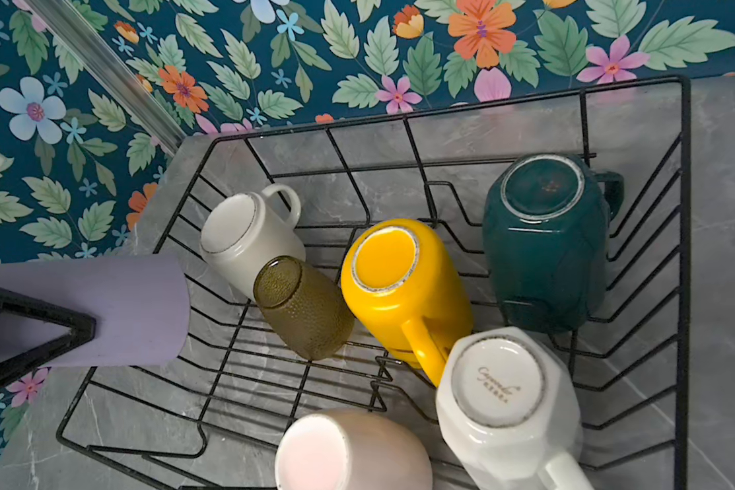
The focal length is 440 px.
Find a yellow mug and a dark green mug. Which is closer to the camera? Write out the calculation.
Yellow mug: pixel (400, 280), depth: about 29.4 cm
Dark green mug: pixel (555, 203), depth: about 25.5 cm
Comparison: 25.5 < 29.4
Closer to the camera: dark green mug
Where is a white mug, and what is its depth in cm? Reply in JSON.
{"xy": [246, 236], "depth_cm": 42.6}
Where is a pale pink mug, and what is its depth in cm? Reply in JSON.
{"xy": [352, 461], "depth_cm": 25.3}
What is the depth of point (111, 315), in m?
0.316
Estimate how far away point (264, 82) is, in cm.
63.3
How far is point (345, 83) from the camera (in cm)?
57.8
